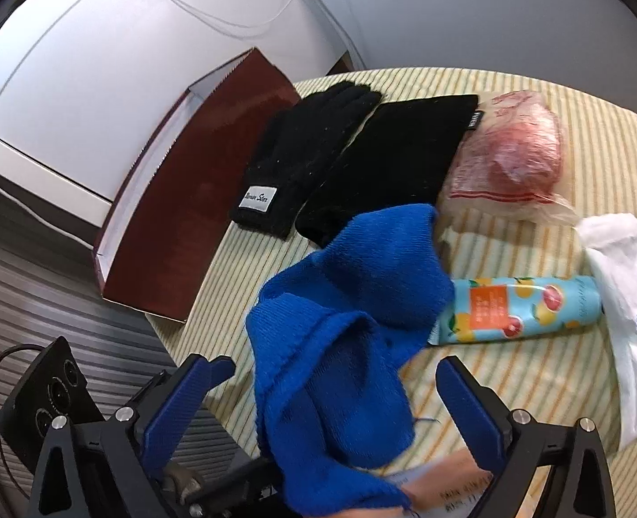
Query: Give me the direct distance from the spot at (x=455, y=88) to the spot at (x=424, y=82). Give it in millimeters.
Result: Estimated: 33 mm.
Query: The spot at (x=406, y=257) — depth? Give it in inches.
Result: That's 4.3 in.
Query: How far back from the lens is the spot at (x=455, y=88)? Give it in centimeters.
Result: The camera is 18.6 cm from the spot at (x=455, y=88).
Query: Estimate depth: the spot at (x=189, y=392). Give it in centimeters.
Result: 8.1 cm or so.
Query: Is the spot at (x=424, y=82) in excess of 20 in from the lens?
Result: No.
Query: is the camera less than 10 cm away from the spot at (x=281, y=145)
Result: No.
